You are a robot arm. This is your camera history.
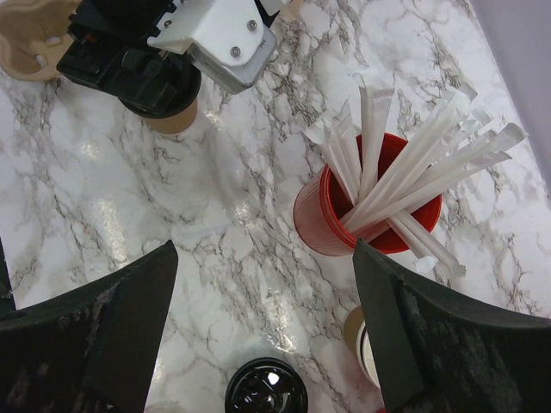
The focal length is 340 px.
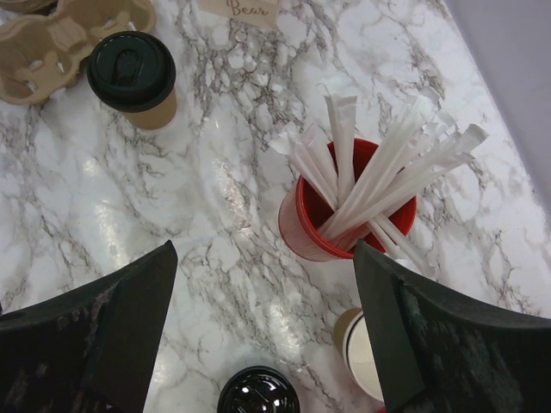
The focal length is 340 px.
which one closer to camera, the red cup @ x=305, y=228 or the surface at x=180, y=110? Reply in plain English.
Comparing how far the red cup @ x=305, y=228 and the surface at x=180, y=110 are from the camera, the nearer is the red cup @ x=305, y=228.
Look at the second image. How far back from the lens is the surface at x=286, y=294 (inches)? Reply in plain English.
The estimated depth of the surface at x=286, y=294 from the camera is 16.5 inches.
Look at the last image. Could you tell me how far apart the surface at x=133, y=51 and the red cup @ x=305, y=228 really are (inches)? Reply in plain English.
Measured in 3D, the distance from the surface at x=133, y=51 to the red cup @ x=305, y=228 is 9.9 inches.
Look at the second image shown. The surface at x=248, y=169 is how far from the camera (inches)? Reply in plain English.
The range from the camera to the surface at x=248, y=169 is 17.4 inches.
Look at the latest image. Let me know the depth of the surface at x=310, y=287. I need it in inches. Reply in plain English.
The camera's distance to the surface at x=310, y=287 comes out to 16.7 inches.
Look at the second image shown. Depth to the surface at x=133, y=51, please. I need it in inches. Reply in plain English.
Looking through the camera, the surface at x=133, y=51 is about 13.5 inches away.
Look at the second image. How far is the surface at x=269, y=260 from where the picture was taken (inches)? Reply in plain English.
The distance between the lens and the surface at x=269, y=260 is 16.7 inches.
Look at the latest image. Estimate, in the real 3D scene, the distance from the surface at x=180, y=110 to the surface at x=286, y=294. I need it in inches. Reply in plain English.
The surface at x=180, y=110 and the surface at x=286, y=294 are 10.9 inches apart.
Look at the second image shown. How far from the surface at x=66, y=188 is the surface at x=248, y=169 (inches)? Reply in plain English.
The direct distance between the surface at x=248, y=169 and the surface at x=66, y=188 works out to 8.9 inches.
